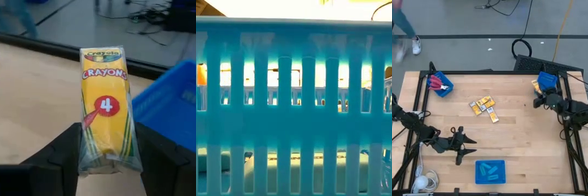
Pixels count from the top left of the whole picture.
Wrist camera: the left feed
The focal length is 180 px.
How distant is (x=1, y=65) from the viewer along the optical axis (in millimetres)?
356

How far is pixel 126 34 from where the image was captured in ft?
6.827

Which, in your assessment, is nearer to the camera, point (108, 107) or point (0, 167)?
point (0, 167)

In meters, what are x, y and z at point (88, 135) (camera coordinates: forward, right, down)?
(0.092, -0.005, 0.019)

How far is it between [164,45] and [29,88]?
1.854 metres

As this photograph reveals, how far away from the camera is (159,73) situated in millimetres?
296

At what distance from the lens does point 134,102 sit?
0.601 feet

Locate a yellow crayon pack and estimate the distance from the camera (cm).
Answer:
(106, 109), 10.0 cm

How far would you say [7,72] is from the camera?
33.9 centimetres

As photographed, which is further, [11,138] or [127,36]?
[127,36]

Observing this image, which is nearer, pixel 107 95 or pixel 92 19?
pixel 107 95

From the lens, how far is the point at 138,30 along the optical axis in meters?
2.131

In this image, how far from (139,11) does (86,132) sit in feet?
8.773

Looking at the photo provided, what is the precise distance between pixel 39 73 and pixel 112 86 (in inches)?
9.98

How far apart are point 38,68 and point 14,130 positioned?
143 millimetres

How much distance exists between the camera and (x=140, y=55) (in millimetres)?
1783

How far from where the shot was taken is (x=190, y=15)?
76.65 inches

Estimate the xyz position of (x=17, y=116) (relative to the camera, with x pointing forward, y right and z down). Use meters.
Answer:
(0.261, -0.123, 0.028)
